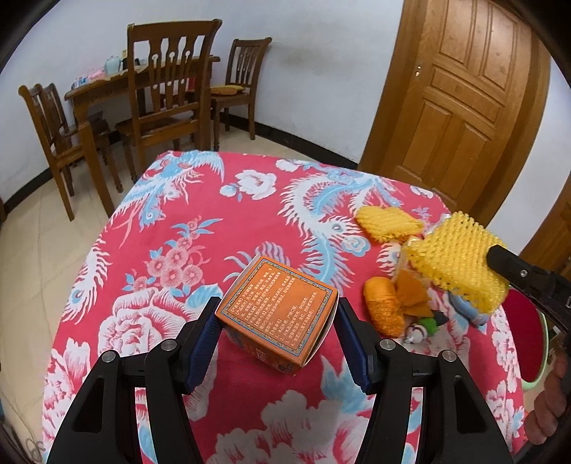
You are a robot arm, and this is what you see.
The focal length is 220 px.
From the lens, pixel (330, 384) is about 139 millimeters away.
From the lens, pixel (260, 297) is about 104 millimeters away.
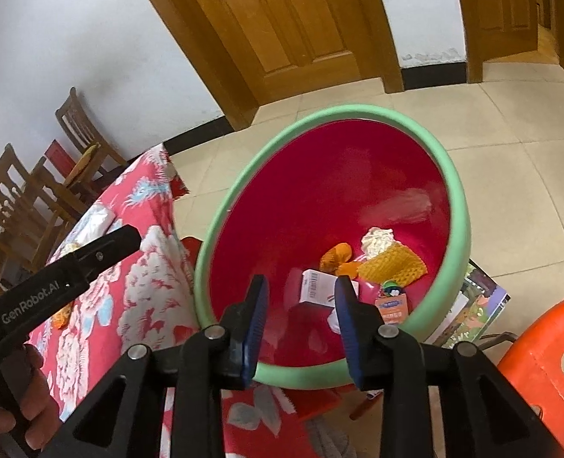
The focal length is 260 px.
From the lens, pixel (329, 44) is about 1122 millimeters away.
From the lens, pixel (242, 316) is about 90 millimeters away.
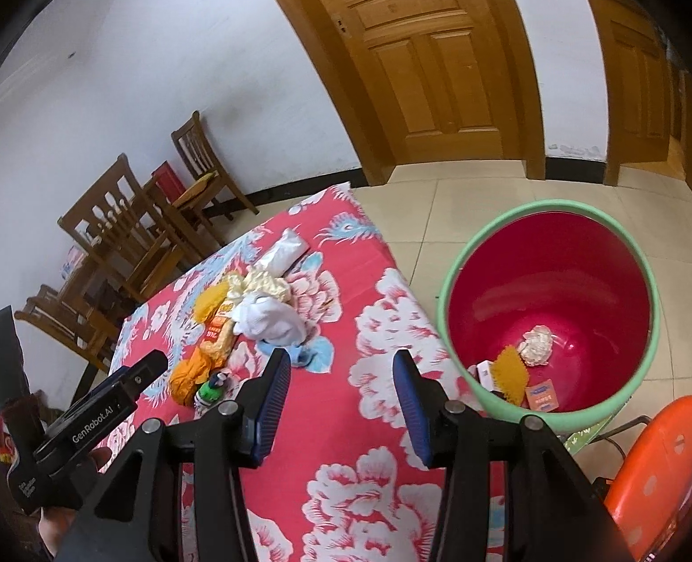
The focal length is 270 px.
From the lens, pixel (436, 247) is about 1022 millimeters away.
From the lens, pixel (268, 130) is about 1432 millimeters away.
